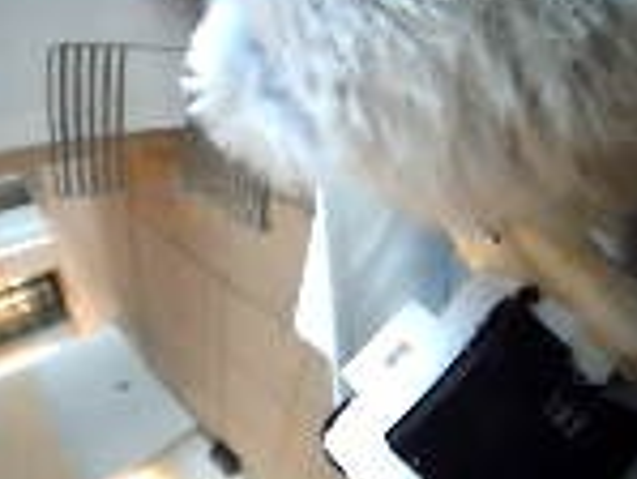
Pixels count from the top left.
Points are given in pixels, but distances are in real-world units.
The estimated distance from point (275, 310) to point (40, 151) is 1.26 m.
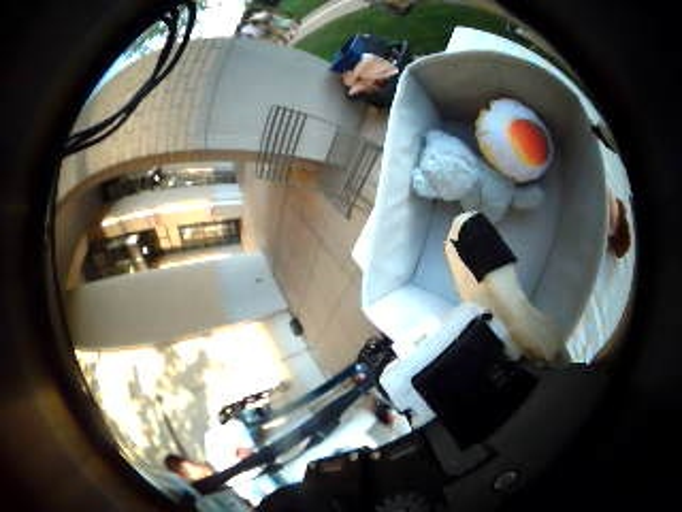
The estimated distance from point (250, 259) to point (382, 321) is 4.28 m.
